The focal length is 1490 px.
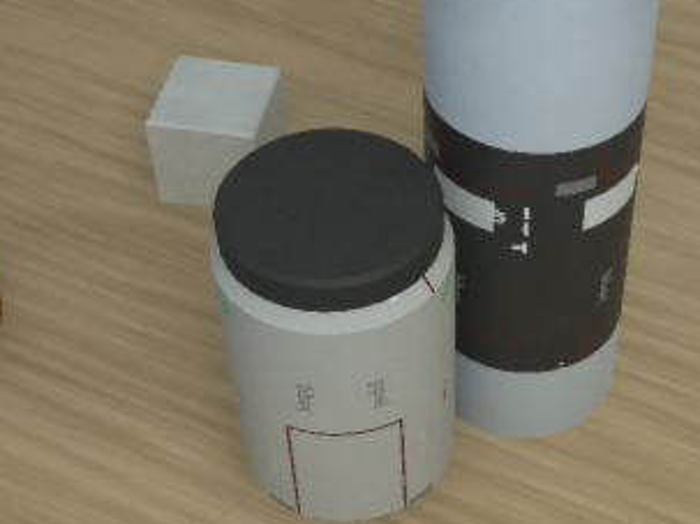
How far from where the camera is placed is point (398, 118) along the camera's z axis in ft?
2.362

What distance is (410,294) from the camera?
1.590ft

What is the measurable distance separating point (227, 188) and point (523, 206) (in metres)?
0.097

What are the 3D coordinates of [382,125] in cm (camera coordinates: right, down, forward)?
(1.6, -6.4, 71.7)

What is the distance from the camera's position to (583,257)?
1.691 ft

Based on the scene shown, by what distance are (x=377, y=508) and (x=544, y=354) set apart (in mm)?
84

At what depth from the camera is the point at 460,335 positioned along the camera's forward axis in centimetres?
55.6

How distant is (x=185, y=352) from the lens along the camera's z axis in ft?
2.051

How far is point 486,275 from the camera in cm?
52.4

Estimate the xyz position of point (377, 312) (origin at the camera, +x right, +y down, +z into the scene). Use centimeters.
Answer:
(0.9, 1.6, 48.0)

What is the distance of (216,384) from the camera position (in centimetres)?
61.2

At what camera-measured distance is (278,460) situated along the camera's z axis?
1.772 feet

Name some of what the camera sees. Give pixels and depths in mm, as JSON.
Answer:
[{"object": "jar", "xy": [338, 319], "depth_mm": 479}, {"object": "cube", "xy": [211, 123], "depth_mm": 651}]
